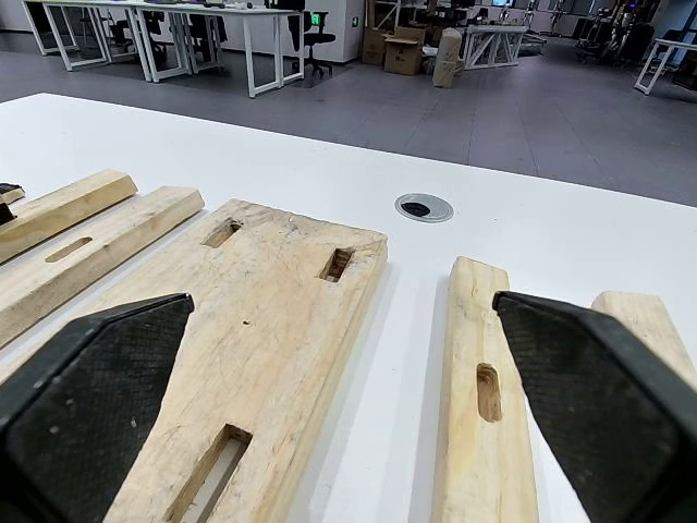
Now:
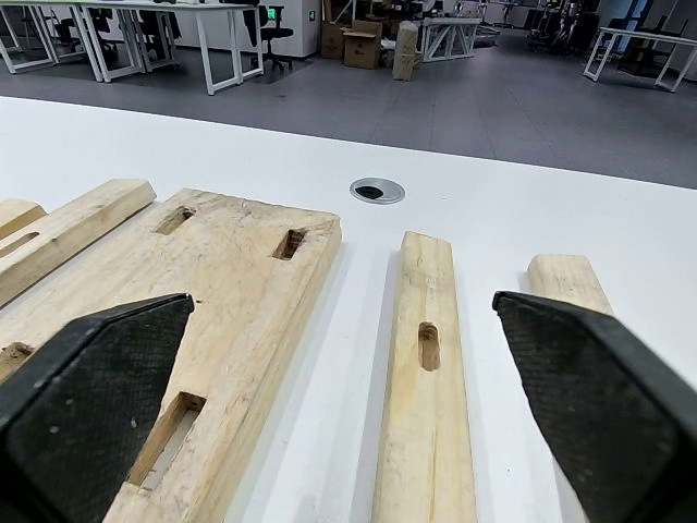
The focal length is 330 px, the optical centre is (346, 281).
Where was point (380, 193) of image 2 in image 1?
[427, 210]
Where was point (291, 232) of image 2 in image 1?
[337, 251]
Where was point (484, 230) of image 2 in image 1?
[540, 257]
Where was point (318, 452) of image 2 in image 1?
[364, 501]
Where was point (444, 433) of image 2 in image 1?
[509, 499]
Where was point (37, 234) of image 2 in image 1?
[90, 240]
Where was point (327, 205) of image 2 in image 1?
[371, 221]
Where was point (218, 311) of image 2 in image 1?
[265, 334]
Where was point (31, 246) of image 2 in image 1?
[83, 252]
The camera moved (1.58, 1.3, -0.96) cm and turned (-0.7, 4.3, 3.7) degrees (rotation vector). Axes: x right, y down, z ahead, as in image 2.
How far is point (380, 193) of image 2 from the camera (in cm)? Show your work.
Match in image 1: (427, 210)
Lens distortion: small
Corrected for the turn = (427, 210) rotated by (0.7, -4.3, -3.7) degrees = (397, 203)
Parallax in x = 397 − 380 = 17 px
Pixels from centre = 397 − 346 = 51 px
Depth = (focal length × move right − pixels from centre × move ahead) / parallax = (330 × 1.58 − 51 × (-0.96)) / 17 = (521.4 − (-48.96)) / 17 = 570.36 / 17 = 33.6 cm
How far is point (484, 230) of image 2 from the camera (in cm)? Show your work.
Match in image 1: (540, 257)
Lens distortion: small
Corrected for the turn = (540, 257) rotated by (0.7, -4.3, -3.7) degrees = (506, 243)
Parallax in x = 506 − 484 = 22 px
Pixels from centre = 506 − 346 = 160 px
Depth = (focal length × move right − pixels from centre × move ahead) / parallax = (330 × 1.58 − 160 × (-0.96)) / 22 = (521.4 − (-153.6)) / 22 = 675 / 22 = 30.7 cm
